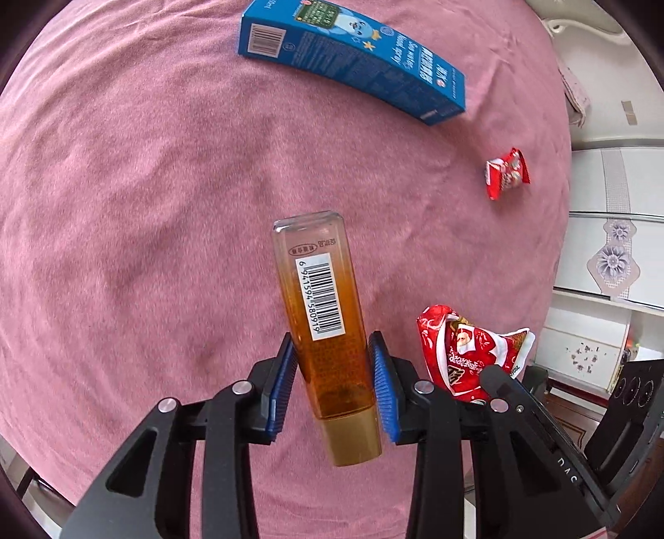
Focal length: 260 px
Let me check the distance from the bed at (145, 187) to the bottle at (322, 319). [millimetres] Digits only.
132
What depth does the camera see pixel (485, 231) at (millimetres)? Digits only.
222
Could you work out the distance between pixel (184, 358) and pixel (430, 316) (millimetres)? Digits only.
157
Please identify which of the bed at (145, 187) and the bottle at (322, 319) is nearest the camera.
bottle
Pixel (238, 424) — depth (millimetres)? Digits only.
60
